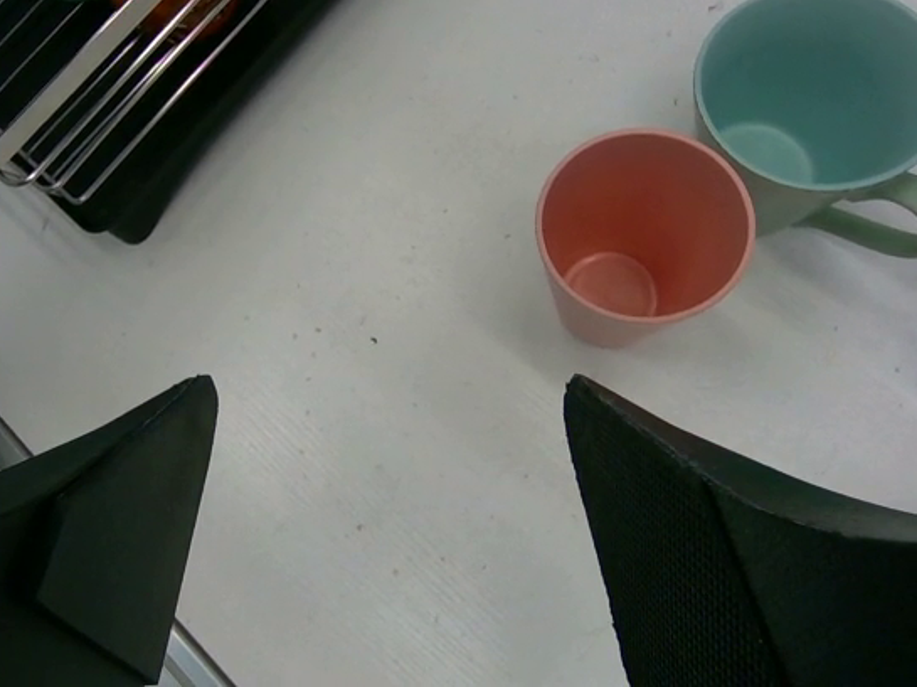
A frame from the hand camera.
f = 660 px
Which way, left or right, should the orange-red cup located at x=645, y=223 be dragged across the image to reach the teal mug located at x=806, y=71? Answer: right
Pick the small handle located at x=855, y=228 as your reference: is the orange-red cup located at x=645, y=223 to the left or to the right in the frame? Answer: left
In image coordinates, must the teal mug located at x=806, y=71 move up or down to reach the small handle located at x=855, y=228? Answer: down
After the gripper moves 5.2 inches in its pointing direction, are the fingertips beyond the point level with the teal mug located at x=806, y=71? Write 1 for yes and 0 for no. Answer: 0
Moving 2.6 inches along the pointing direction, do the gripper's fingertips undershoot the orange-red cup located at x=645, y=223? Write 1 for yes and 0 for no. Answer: 1
